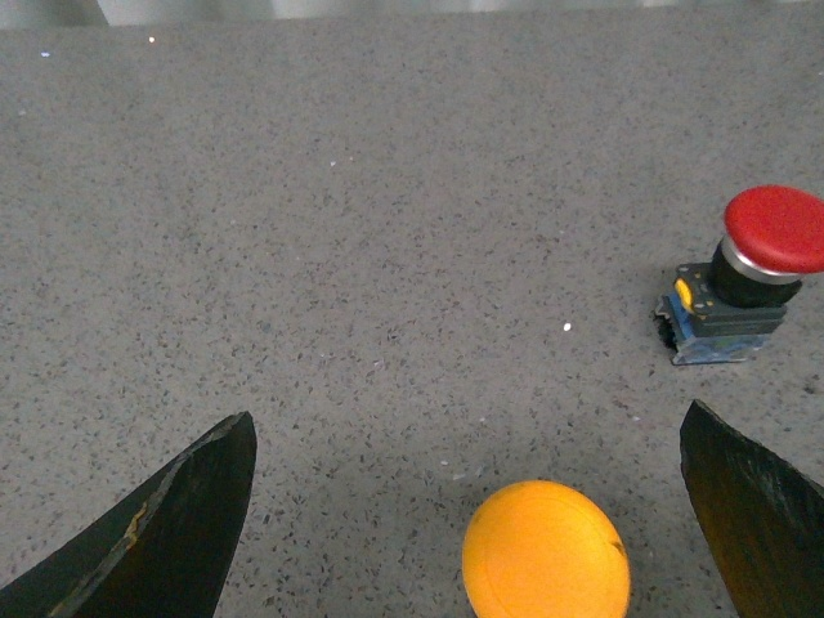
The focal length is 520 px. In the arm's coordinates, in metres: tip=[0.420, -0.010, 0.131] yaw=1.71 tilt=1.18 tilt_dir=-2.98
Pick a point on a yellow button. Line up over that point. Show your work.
Yellow button: at (545, 556)
Spot straight below the gripper: (446, 549)
Error right in the picture ≈ 0.019 m
Error up in the picture ≈ -0.020 m
Picture right, in the arm's axes = (cos(yaw), sin(yaw)) = (cos(1.71), sin(1.71)) = (-0.139, 0.990)
Picture up, in the arm's axes = (-sin(yaw), cos(yaw)) = (-0.990, -0.139)
Move = error right * picture right + error up * picture up = 0.019 * (-0.139, 0.990) + (-0.020) * (-0.990, -0.139) = (0.017, 0.022) m
Goal = tip + move = (0.420, -0.010) + (0.017, 0.022) = (0.437, 0.012) m
Length of the move = sqrt(0.017^2 + 0.022^2) = 0.028 m
Lined up to begin with (within 0.02 m)? 0.028 >= 0.02, so no
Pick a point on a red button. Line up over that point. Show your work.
Red button: at (774, 222)
Spot straight below the gripper: (446, 549)
Error right in the picture ≈ 0.111 m
Error up in the picture ≈ 0.084 m
Picture right, in the arm's axes = (cos(yaw), sin(yaw)) = (cos(1.71), sin(1.71)) = (-0.139, 0.990)
Picture up, in the arm's axes = (-sin(yaw), cos(yaw)) = (-0.990, -0.139)
Move = error right * picture right + error up * picture up = 0.111 * (-0.139, 0.990) + 0.084 * (-0.990, -0.139) = (-0.099, 0.098) m
Goal = tip + move = (0.420, -0.010) + (-0.099, 0.098) = (0.321, 0.088) m
Length of the move = sqrt((-0.099)^2 + 0.098^2) = 0.139 m
Lined up to begin with (within 0.02 m)? 0.139 >= 0.02, so no
